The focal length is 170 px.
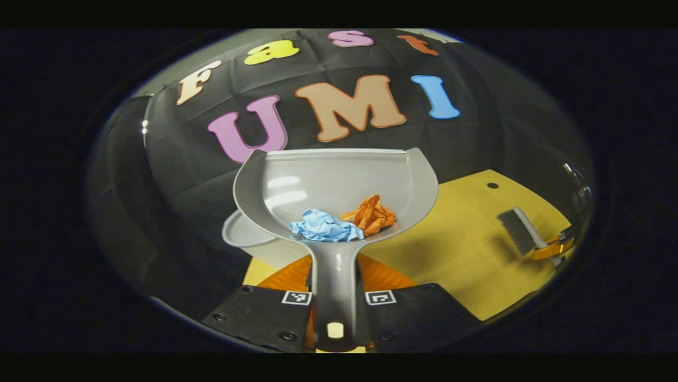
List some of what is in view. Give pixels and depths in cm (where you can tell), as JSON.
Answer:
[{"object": "grey plastic dustpan", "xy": [336, 191], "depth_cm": 18.0}, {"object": "white ribbed bin", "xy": [244, 237]}]

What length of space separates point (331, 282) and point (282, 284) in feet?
0.112

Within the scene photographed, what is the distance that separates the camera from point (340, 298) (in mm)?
92

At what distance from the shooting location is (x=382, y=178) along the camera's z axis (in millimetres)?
184

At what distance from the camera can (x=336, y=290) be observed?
97 mm

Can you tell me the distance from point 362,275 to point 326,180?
0.393 ft

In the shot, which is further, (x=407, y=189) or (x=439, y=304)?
(x=407, y=189)

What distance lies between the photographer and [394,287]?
0.283 feet

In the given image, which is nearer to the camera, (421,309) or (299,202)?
(421,309)

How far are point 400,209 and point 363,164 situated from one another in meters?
0.072

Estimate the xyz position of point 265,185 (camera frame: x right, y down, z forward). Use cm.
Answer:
(-8.6, -1.0, 18.3)

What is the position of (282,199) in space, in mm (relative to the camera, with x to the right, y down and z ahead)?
(-62, 9, 177)

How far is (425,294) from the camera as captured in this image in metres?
0.064

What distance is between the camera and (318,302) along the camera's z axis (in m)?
0.088

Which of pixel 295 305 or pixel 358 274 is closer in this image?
pixel 295 305

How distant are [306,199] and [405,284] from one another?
13.3 cm

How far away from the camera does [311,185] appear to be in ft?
0.600

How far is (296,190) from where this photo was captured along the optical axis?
0.181 metres
